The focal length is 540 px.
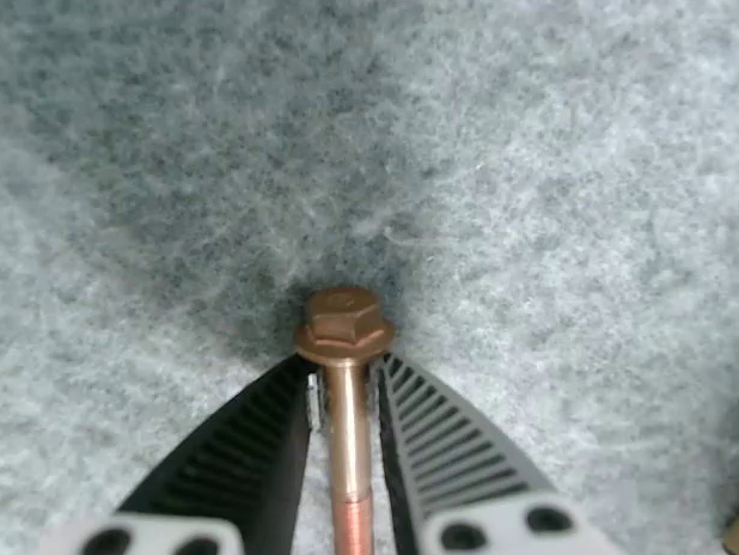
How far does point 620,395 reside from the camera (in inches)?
5.14

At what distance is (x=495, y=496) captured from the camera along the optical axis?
3.17 inches

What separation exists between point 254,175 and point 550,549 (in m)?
0.081

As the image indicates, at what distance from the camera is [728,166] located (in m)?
0.117

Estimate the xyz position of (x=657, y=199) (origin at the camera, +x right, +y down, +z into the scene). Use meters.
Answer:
(0.062, -0.017, 0.117)

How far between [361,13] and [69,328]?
0.085 metres

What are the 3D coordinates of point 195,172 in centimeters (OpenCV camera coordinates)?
(-3.4, -2.0, 10.5)

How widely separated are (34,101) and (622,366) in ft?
0.445

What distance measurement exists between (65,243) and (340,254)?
0.054m

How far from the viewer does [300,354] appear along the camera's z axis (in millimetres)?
108

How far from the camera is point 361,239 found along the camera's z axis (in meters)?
0.113

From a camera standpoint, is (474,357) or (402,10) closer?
(402,10)

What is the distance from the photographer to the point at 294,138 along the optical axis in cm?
10.5

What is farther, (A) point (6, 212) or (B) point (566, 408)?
(B) point (566, 408)

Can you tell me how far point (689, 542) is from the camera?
0.482 ft

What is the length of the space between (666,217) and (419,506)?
0.084 metres

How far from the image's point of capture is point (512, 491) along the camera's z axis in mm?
82

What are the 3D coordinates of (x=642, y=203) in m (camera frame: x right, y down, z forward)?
(0.059, -0.016, 0.117)

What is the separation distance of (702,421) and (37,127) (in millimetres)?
162

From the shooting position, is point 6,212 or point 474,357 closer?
point 6,212

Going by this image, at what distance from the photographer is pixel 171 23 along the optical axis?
97 mm
